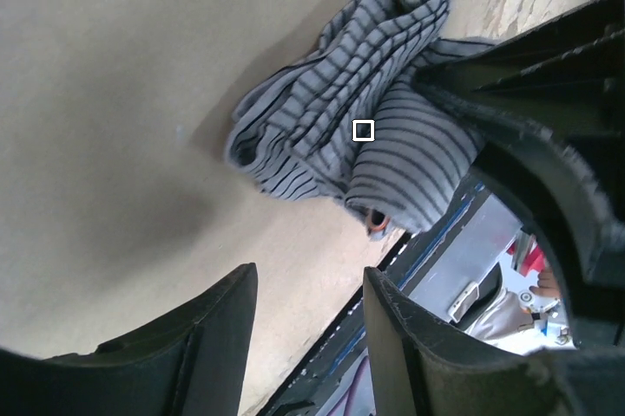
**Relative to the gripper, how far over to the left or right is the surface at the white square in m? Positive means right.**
0.022

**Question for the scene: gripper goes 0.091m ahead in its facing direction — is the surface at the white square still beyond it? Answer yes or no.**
No.

